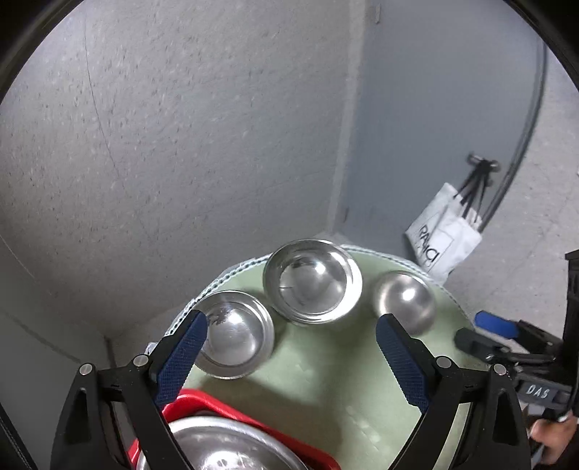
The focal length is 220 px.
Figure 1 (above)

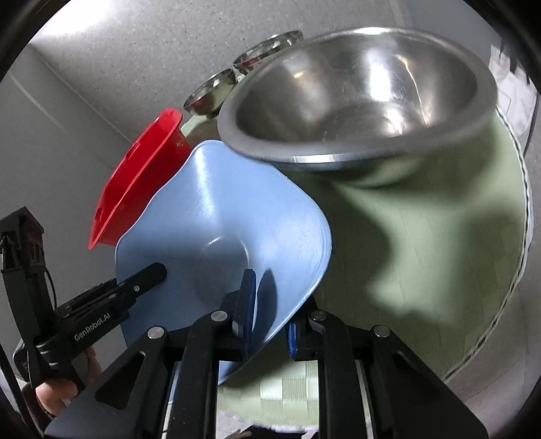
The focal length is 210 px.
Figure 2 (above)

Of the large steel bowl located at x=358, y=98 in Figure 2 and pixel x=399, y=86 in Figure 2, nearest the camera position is pixel x=399, y=86 in Figure 2.
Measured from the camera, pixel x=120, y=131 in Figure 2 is 107.0 centimetres away.
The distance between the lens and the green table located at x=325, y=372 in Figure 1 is 29.6 centimetres.
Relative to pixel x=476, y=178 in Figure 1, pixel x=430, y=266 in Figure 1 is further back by 29.5 centimetres.
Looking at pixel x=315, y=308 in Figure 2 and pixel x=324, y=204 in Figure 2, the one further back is pixel x=324, y=204 in Figure 2.
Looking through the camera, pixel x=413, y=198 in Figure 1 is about 112.8 centimetres away.
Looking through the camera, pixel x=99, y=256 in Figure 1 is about 73.1 centimetres away.
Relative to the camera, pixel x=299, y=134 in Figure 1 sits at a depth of 99.9 centimetres.
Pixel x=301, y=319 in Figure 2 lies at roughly 7.9 centimetres from the camera.
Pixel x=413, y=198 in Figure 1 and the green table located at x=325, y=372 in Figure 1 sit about 115.3 centimetres from each other.
